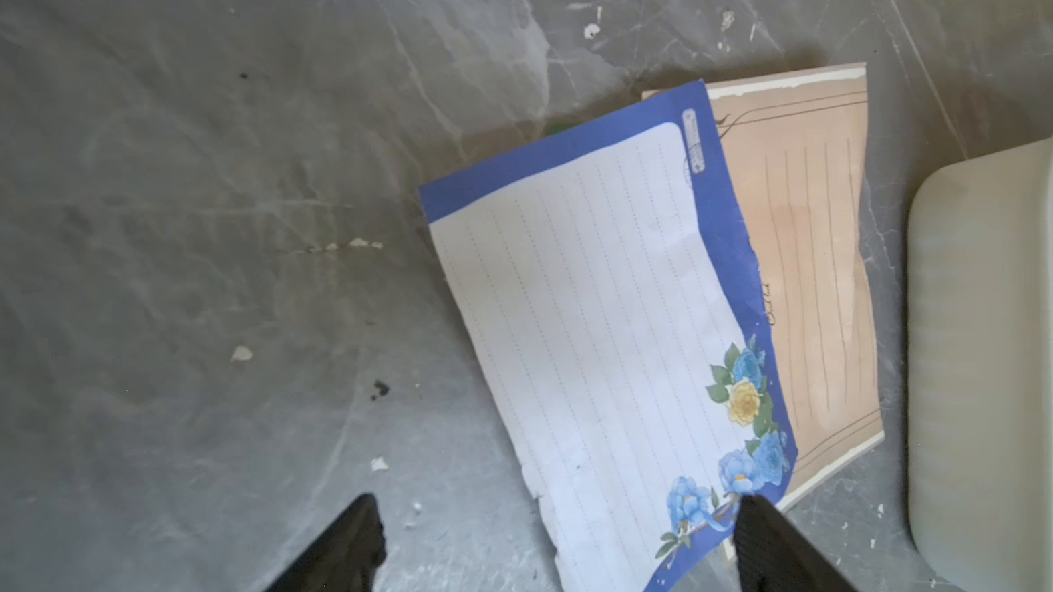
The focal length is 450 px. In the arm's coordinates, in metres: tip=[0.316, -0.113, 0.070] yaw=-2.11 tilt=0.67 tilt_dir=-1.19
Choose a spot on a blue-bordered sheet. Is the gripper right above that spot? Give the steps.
Blue-bordered sheet: at (592, 241)
Going straight down, the gripper lands at: (474, 436)
Offset right in the picture ≈ 0.043 m
Offset up in the picture ≈ 0.063 m
Picture right, in the arm's axes = (cos(yaw), sin(yaw)) = (cos(-2.11), sin(-2.11)) = (-0.513, -0.858)
Picture up, in the arm's axes = (-sin(yaw), cos(yaw)) = (0.858, -0.513)
Move = offset right × picture right + offset up × picture up = 0.043 × (-0.513, -0.858) + 0.063 × (0.858, -0.513) = (0.032, -0.069) m
Goal = tip + move = (0.316, -0.113) + (0.032, -0.069) = (0.348, -0.182) m
Distance to move = √(0.032² + (-0.069)²) = 0.076 m
Lined up (within 0.02 m)? 0.076 ≥ 0.02, so no
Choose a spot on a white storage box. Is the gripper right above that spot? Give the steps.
White storage box: at (1041, 478)
Going straight down, the gripper lands at: (474, 436)
Offset right in the picture ≈ 0.240 m
Offset up in the picture ≈ -0.033 m
Picture right, in the arm's axes = (cos(yaw), sin(yaw)) = (cos(-2.11), sin(-2.11)) = (-0.513, -0.858)
Picture up, in the arm's axes = (-sin(yaw), cos(yaw)) = (0.858, -0.513)
Move = offset right × picture right + offset up × picture up = 0.240 × (-0.513, -0.858) + (-0.033) × (0.858, -0.513) = (-0.151, -0.189) m
Goal = tip + move = (0.316, -0.113) + (-0.151, -0.189) = (0.165, -0.302) m
Distance to move = √((-0.151)² + (-0.189)²) = 0.242 m
Lined up (within 0.02 m)? 0.242 ≥ 0.02, so no
